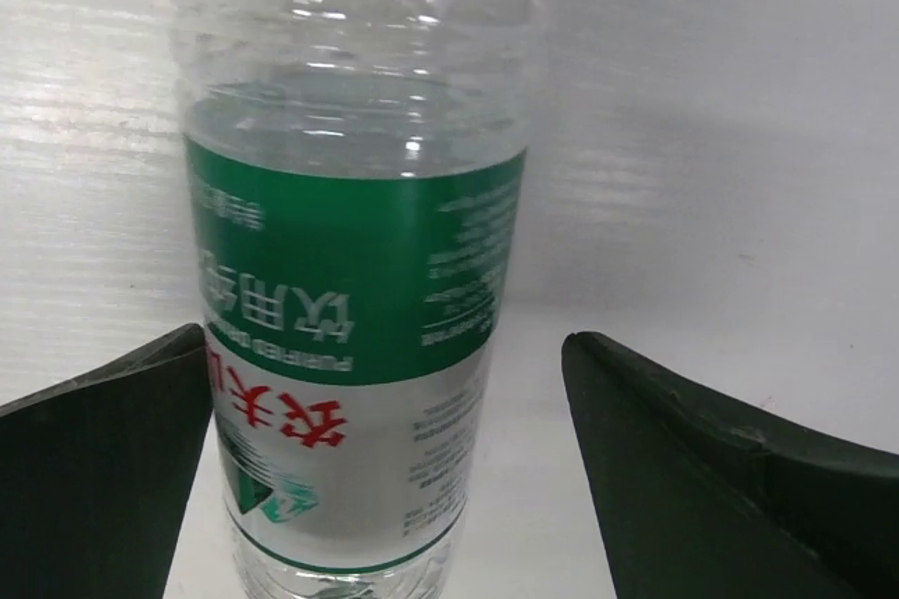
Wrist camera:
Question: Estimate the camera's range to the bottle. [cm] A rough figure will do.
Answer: about 14 cm

